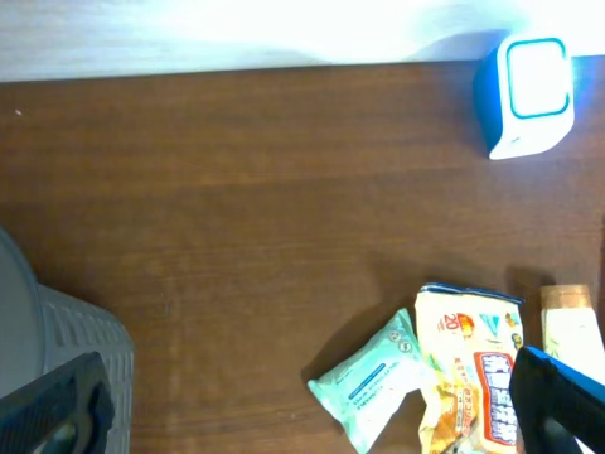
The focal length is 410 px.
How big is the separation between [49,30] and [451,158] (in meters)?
0.472

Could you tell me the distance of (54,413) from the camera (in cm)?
7.8

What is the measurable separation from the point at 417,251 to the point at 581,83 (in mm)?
340

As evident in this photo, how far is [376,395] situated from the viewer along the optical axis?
40.8cm

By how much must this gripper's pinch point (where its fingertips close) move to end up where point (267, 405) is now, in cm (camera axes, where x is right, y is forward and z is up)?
(-3.8, 33.5, -15.4)

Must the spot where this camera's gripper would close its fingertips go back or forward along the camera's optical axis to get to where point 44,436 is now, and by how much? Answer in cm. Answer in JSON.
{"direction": "back", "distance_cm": 1.9}

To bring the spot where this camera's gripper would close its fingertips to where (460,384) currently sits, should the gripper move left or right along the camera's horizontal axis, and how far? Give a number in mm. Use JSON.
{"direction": "right", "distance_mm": 155}

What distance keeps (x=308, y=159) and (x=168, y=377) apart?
0.947 feet

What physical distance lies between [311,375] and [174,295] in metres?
0.172

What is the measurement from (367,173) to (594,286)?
1.004ft

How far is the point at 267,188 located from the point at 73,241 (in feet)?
0.733

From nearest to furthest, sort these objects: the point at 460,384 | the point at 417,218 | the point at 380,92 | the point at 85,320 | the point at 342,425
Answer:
the point at 85,320
the point at 460,384
the point at 342,425
the point at 417,218
the point at 380,92

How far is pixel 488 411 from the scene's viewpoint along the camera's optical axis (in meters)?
0.384

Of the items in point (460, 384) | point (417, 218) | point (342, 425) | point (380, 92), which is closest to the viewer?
point (460, 384)

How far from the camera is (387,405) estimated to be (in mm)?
408

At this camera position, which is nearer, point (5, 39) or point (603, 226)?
point (5, 39)

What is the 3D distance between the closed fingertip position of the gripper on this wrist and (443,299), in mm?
354

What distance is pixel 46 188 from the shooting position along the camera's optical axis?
47.1cm

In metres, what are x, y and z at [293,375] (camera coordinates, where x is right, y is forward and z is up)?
(-0.010, 0.438, -0.159)

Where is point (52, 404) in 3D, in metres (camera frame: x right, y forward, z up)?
(-0.047, 0.077, -0.033)

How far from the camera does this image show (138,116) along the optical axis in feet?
1.628

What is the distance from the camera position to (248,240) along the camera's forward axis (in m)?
0.469

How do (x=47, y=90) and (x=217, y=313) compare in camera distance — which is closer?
(x=217, y=313)

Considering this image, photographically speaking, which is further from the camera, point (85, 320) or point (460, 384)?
point (460, 384)

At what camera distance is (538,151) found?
0.509 meters

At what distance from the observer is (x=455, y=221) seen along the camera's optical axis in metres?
0.489

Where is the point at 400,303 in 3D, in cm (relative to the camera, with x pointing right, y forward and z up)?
(11.1, 46.2, -8.7)
